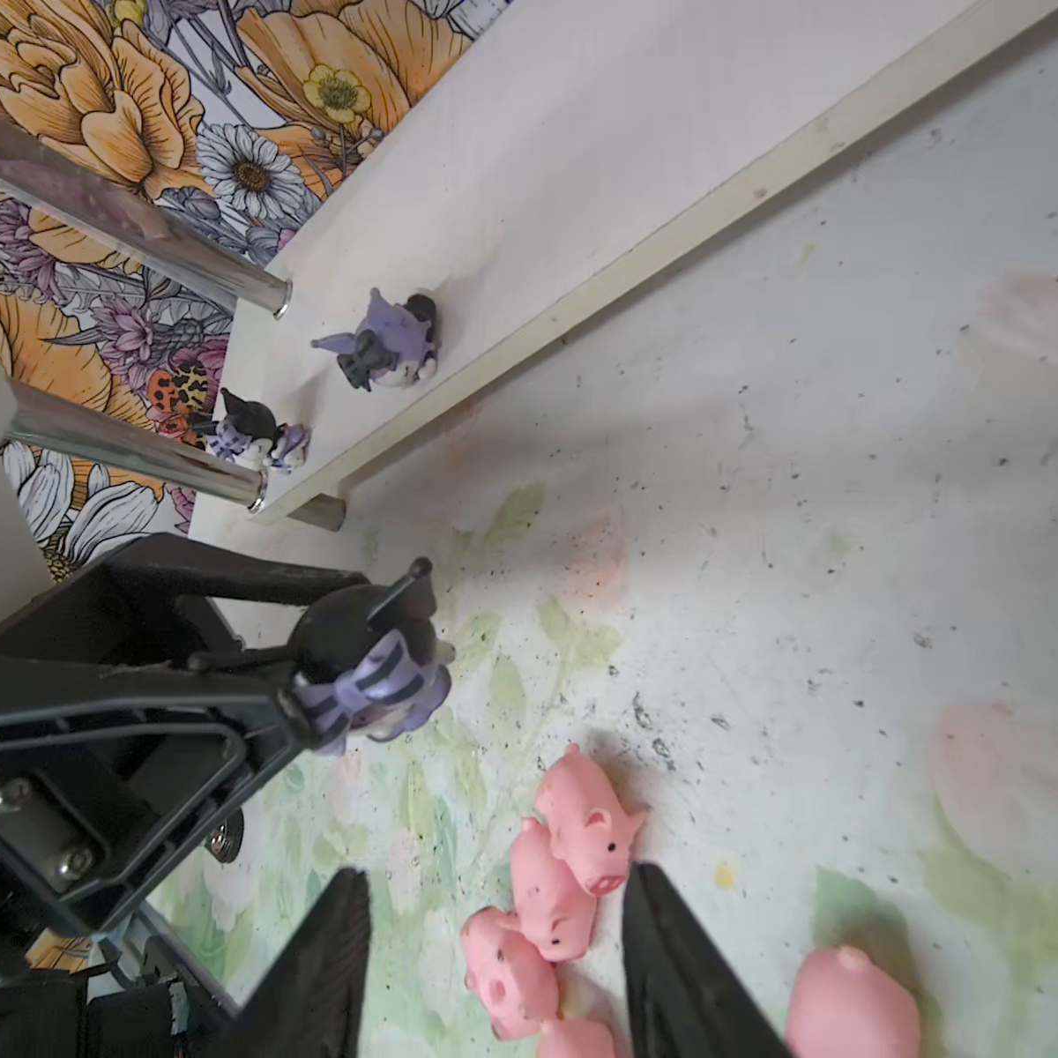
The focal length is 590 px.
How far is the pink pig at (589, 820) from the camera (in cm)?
21.3
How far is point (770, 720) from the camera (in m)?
0.208
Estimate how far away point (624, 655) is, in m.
0.256
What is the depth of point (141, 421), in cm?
78.0
